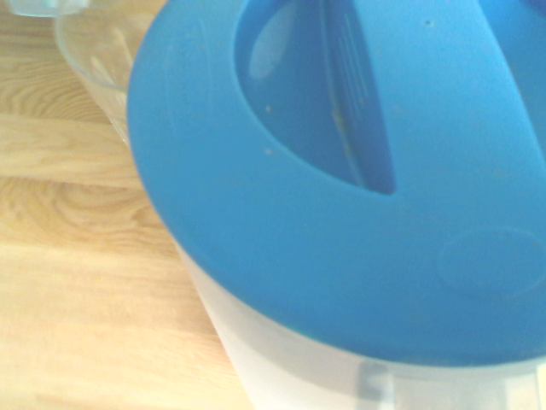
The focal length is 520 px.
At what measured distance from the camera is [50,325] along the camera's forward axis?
0.378 metres

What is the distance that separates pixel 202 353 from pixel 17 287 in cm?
14.6

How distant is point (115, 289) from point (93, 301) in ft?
0.058

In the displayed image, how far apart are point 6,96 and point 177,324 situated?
233 millimetres

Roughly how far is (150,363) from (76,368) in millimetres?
52

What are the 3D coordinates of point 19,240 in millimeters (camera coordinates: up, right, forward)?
(-30, -193, 395)

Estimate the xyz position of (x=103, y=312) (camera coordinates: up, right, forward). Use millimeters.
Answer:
(-82, -125, 382)

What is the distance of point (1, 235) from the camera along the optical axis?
39.4cm

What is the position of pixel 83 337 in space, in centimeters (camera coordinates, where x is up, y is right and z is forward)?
(-9.9, -13.7, 37.6)

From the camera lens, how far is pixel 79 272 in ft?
1.279

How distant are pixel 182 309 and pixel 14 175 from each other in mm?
170

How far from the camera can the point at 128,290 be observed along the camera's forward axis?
0.386m

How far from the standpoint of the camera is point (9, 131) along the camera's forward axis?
0.417 m

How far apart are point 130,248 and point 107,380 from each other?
9.4cm

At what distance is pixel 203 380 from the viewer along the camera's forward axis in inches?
14.49

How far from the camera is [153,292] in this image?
1.265 feet

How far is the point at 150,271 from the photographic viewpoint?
39.2 cm

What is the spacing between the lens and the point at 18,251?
15.44 inches
